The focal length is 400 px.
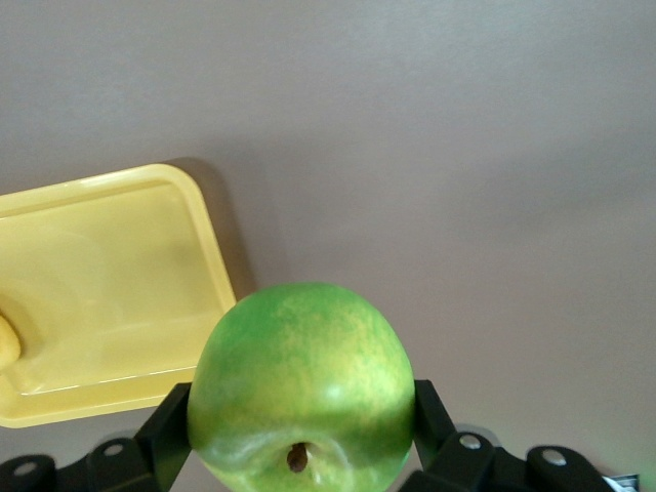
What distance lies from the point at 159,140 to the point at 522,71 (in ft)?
1.10

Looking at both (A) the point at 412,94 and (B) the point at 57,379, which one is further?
(B) the point at 57,379

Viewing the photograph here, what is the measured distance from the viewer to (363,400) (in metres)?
0.12

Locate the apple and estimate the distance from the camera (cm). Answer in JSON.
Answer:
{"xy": [301, 384], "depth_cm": 11.4}

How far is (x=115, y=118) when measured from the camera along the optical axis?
363 mm

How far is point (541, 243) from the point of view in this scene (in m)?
0.41

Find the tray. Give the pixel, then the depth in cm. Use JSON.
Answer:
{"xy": [103, 257], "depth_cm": 41.3}

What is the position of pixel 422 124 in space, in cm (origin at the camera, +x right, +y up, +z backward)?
(8.5, 11.4, -36.5)

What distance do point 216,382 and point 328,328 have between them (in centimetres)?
3.7

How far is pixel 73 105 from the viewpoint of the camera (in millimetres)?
358

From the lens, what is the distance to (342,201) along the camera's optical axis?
0.39m

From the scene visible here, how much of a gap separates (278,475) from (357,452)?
0.03m

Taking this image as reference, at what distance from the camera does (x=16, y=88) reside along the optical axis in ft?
1.16

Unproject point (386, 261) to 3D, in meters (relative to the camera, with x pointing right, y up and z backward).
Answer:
(0.059, -0.015, -0.418)

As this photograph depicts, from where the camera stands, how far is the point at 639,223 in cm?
40.2

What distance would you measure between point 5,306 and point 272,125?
1.197 ft

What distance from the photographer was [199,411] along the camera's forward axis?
0.12 metres

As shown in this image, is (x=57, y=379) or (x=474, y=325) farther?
(x=57, y=379)

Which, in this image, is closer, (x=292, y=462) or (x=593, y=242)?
(x=292, y=462)
